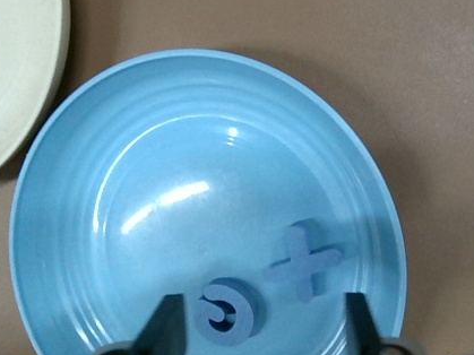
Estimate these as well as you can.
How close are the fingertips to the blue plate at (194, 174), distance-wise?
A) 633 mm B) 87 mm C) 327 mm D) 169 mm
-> B
